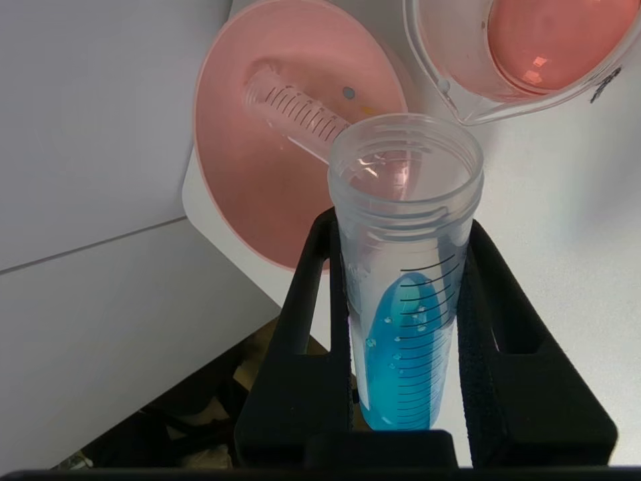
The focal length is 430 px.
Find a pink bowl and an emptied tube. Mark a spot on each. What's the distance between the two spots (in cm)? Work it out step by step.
Pink bowl: at (298, 34), depth ≈ 25.1 cm
Emptied tube: at (292, 112), depth ≈ 26.1 cm
Gap in the image plane ≈ 4.3 cm
Depth gap = 26.1 − 25.1 = 1.0 cm
Straight-line distance = √(gap in the image plane² + depth gap²) = √(4.3² + 1.0²) = 4.4 cm
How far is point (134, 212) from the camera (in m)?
0.382
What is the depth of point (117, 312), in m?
0.458
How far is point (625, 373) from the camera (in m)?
0.258
